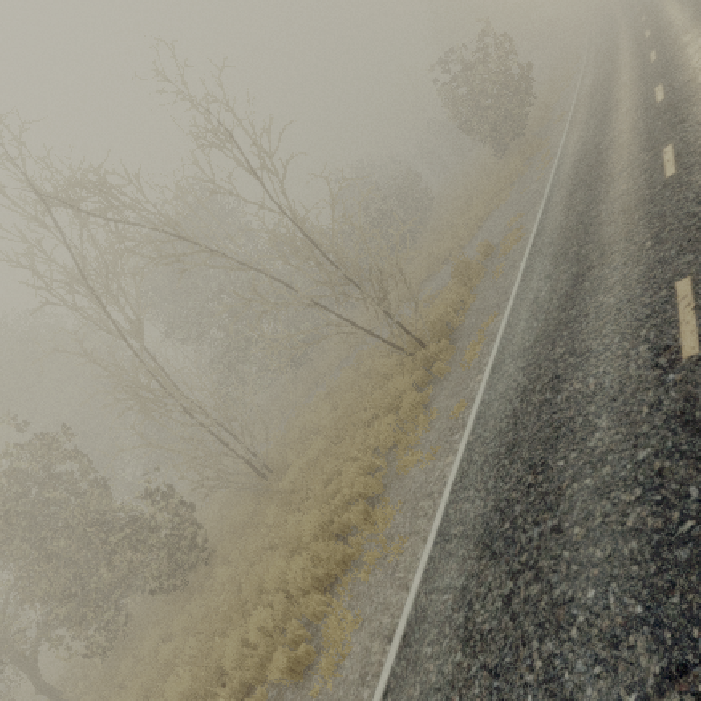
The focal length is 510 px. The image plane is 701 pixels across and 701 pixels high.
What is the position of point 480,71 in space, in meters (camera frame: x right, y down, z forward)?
(5.84, -12.59, 22.05)

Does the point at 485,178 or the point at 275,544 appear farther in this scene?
the point at 485,178

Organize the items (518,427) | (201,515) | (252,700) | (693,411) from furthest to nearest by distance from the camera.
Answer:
(201,515) → (252,700) → (518,427) → (693,411)

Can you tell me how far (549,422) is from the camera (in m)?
6.57

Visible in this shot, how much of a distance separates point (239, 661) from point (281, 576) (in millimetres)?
1426

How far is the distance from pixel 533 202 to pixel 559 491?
12.7 metres

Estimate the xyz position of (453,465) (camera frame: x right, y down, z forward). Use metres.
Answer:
(1.56, 1.71, 8.02)

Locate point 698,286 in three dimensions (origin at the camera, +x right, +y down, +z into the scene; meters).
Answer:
(4.06, -0.78, 6.00)

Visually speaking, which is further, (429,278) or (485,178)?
(485,178)

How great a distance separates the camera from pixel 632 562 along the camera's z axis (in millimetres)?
4287

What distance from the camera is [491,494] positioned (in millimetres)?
6560

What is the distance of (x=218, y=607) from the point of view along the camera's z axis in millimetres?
12574

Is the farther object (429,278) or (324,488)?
(429,278)

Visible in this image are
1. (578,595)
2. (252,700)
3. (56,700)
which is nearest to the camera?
(578,595)

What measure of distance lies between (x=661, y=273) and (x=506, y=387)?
273cm

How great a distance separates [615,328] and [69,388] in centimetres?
3137

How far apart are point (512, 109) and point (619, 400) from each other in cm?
2143

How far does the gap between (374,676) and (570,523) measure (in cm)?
302

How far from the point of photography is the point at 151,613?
16.4 m

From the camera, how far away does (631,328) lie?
651 cm

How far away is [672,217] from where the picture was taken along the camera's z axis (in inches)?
299

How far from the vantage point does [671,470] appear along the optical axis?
4.57 metres
